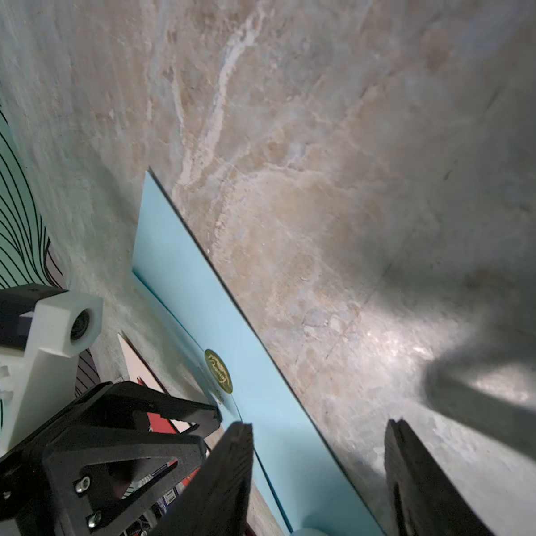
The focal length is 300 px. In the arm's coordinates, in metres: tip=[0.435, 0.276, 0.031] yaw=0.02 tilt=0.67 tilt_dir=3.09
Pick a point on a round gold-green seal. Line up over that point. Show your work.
Round gold-green seal: pixel (213, 362)
Spot straight below the gripper: (359, 382)
Gap right in the picture: about -0.109 m
Gap up in the picture: about -0.051 m, after correcting for the viewing angle (in raw pixels, the point is above the landing spot)
Picture right, in the arm's axes = (cos(yaw), sin(yaw)) = (cos(0.02), sin(0.02)) = (1.000, 0.020)
Picture up, in the arm's axes = (-sin(yaw), cos(yaw)) = (-0.020, 1.000)
Move = gap right * picture right + gap up * picture up = -0.109 * (1.000, 0.020) + (-0.051) * (-0.020, 1.000) = (-0.108, -0.053) m
Goal = tip + move = (0.435, 0.276) + (-0.108, -0.053) = (0.327, 0.223) m
Length of the move = sqrt((-0.108)^2 + (-0.053)^2) = 0.120 m
Lined up before moving (within 0.02 m)? 0.120 >= 0.02, so no
